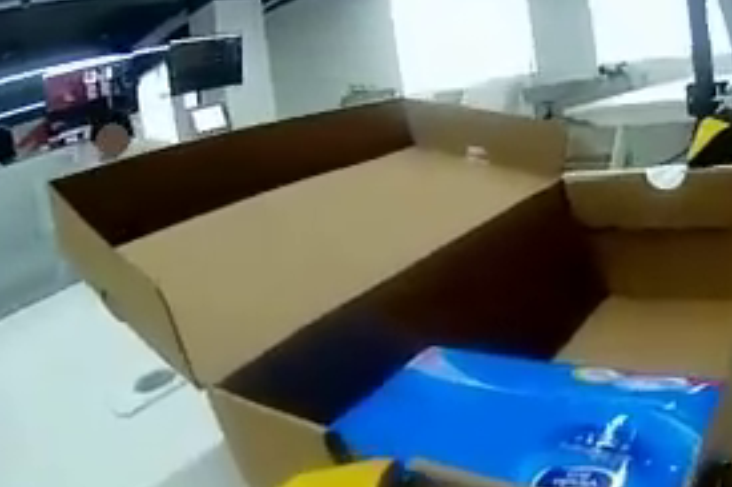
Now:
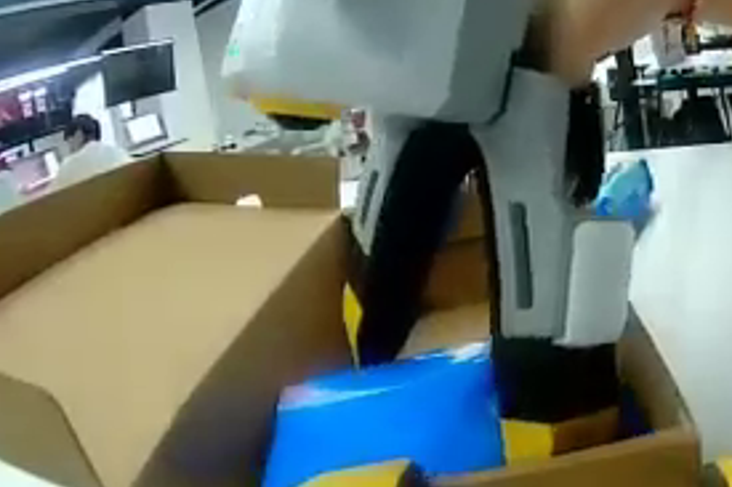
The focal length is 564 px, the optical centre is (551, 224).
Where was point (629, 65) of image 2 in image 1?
[708, 81]
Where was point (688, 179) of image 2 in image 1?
out of view
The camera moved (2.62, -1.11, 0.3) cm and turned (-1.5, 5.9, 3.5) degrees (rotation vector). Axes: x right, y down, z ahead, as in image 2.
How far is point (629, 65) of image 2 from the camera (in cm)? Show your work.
In image 1: (708, 81)
Lens distortion: too large to triangulate
Depth by eye: about 94.5 cm
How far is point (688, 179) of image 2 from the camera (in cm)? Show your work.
In image 1: out of view, so can't triangulate
Depth by eye: about 67.5 cm
